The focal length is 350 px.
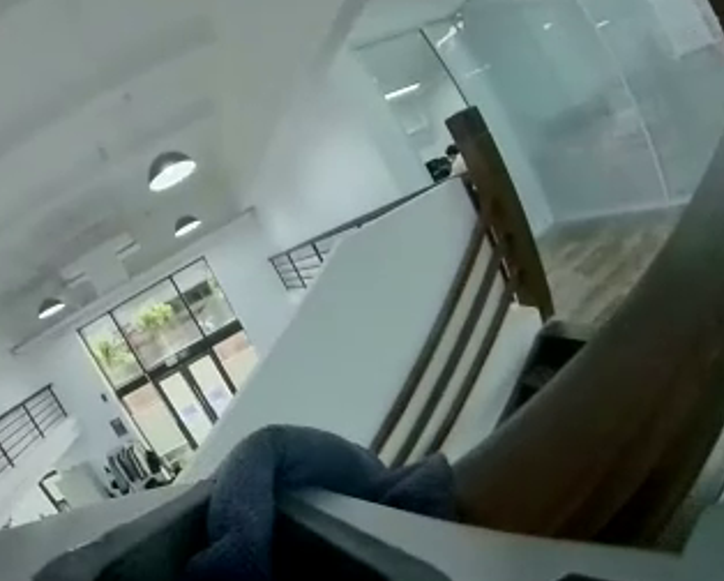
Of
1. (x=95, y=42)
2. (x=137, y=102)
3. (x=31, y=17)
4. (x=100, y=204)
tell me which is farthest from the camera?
(x=100, y=204)

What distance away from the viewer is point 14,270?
11.452 feet

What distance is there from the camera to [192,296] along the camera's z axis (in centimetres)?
690.6

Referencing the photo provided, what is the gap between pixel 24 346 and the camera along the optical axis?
15.762ft

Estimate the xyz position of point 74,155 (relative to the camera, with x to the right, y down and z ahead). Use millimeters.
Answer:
(-3131, -1676, 2964)

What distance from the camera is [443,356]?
1.912 metres

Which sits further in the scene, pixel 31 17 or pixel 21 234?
pixel 21 234

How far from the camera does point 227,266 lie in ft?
23.410

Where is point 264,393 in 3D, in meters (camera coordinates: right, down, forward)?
(-0.441, 0.487, 1.557)

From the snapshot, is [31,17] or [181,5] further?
[181,5]

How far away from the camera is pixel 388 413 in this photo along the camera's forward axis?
1800mm

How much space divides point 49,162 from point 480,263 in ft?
13.920

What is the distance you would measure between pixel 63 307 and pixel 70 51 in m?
4.649

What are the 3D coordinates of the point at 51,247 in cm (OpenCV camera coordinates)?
(-457.9, -76.3, 387.8)

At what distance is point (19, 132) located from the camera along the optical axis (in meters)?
2.108

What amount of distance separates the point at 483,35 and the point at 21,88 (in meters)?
4.283

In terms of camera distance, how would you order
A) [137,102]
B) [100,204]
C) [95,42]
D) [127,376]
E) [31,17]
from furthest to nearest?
[127,376], [100,204], [137,102], [95,42], [31,17]

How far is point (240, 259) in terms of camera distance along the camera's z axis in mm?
7223

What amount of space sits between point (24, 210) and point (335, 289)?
13.731ft

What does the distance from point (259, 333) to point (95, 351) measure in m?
3.776

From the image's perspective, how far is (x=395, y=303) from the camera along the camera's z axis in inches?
71.41

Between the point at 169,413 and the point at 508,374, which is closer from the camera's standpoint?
the point at 508,374

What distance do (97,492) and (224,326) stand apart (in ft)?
16.653
